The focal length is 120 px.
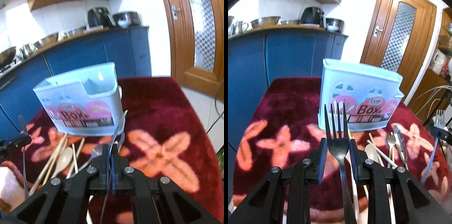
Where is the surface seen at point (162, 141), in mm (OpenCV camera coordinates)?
(106, 59, 222)

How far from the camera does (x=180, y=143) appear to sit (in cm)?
20.5

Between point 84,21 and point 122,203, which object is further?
point 84,21

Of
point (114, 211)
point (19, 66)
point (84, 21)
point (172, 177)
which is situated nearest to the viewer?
point (114, 211)

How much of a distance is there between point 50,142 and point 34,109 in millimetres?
493

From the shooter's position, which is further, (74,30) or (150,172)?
(74,30)

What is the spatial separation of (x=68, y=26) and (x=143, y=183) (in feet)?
4.787

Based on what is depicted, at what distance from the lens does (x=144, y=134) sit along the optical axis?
9.72 inches

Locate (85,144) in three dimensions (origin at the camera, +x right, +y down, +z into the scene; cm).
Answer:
(-5.9, 7.4, 25.0)

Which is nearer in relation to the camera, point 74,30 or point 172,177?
point 172,177

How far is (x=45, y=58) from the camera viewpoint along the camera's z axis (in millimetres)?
576

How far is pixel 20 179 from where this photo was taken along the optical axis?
184 mm

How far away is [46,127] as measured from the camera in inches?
13.24

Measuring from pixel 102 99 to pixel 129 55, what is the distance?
1.078m

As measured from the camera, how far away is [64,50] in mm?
639

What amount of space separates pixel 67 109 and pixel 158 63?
1.527m

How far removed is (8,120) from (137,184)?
78.7cm

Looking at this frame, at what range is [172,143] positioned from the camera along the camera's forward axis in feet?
0.695

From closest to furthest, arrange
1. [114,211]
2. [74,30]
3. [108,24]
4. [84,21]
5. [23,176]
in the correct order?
[114,211] → [23,176] → [74,30] → [108,24] → [84,21]

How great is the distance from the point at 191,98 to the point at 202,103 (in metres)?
0.140

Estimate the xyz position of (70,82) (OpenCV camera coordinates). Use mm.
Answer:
(-72, -52, 193)

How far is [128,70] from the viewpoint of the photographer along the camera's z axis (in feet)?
3.893

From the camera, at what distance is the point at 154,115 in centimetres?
28.7
